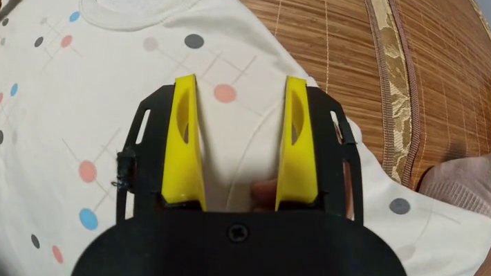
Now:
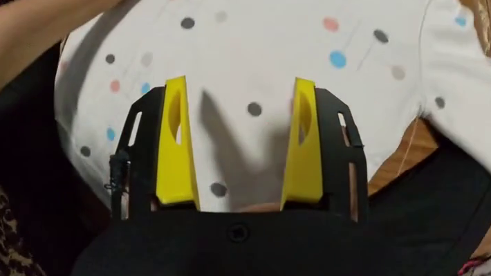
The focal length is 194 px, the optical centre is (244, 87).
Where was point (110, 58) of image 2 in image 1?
out of view
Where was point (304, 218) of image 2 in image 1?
on the gripper
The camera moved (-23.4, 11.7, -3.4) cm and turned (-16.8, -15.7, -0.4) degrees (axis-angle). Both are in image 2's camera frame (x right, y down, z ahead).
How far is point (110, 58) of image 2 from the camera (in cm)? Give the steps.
Match in image 1: out of view, so can't triangulate
Depth ≈ 30.9 cm
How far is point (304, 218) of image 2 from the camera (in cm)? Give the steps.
Match in image 1: it moves with the camera, so can't triangulate
Depth ≈ 4.9 cm
